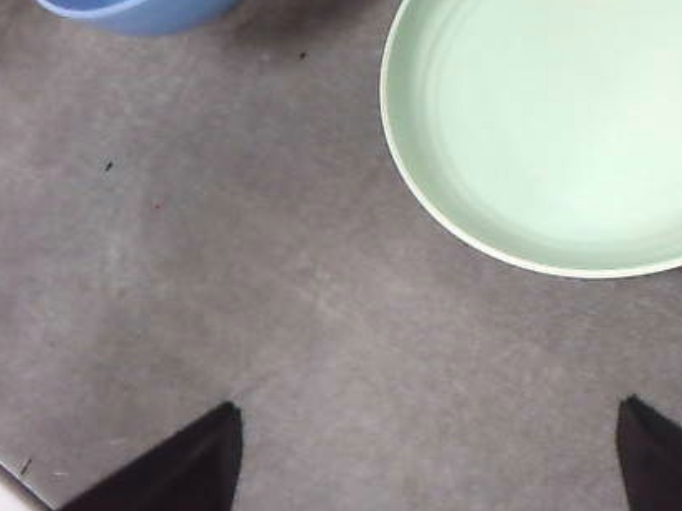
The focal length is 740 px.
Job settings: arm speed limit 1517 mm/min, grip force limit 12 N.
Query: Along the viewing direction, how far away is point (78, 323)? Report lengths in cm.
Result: 39.9 cm
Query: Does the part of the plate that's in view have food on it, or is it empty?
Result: It's empty.
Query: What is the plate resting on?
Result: A mottled grey surface.
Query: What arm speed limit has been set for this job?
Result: The arm speed limit is set to 1517 mm/min.
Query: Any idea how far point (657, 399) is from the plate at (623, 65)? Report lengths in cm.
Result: 15.1 cm
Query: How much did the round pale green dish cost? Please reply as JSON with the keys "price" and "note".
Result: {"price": null, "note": "The photo can't show what the dish cost."}
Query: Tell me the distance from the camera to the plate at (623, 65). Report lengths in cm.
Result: 32.8 cm
